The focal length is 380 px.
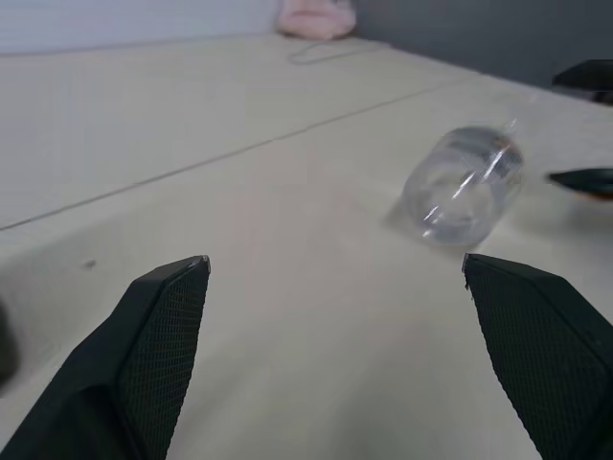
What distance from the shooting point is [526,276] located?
0.253 ft

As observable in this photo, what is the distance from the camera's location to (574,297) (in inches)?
2.77

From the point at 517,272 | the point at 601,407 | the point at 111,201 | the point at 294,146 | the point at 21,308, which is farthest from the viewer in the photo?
the point at 294,146

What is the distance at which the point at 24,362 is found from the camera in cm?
16.1

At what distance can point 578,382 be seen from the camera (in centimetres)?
6.3

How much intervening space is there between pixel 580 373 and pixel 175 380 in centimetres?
7.4

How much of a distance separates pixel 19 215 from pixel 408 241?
0.257 m

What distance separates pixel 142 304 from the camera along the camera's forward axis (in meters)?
0.069

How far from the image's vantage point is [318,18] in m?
0.749

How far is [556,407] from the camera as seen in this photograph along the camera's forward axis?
6.7 centimetres

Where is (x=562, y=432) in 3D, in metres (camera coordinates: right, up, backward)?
(0.046, -0.035, -0.065)

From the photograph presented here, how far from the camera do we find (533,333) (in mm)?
72

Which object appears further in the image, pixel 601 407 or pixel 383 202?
pixel 383 202

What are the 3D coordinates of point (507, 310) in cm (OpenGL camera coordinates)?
(4.4, -1.6, -8.1)

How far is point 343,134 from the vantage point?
1.293 feet

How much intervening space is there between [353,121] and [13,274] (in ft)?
1.133

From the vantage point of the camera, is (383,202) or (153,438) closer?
(153,438)

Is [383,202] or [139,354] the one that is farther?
[383,202]

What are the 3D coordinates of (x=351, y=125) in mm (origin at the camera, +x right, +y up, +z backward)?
(52, 124, -417)

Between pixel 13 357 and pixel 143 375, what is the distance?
5.69 inches

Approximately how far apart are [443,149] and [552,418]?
23.9 centimetres

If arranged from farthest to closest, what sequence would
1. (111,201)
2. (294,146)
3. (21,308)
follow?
(294,146), (111,201), (21,308)
